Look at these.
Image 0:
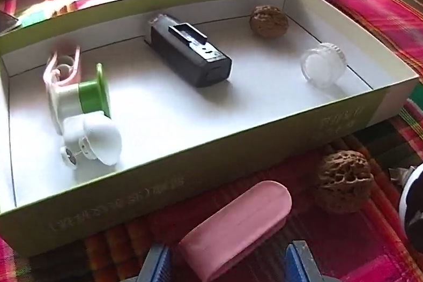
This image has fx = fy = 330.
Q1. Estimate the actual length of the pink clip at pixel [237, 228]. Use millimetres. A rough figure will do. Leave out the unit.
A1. 50

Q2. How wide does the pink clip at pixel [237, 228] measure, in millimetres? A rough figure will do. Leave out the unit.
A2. 20

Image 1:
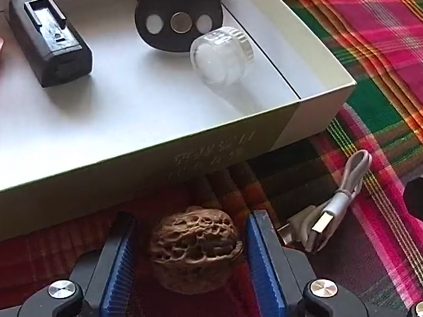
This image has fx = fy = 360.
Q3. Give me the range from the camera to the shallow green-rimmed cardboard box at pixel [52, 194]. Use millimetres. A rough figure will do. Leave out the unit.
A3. 103

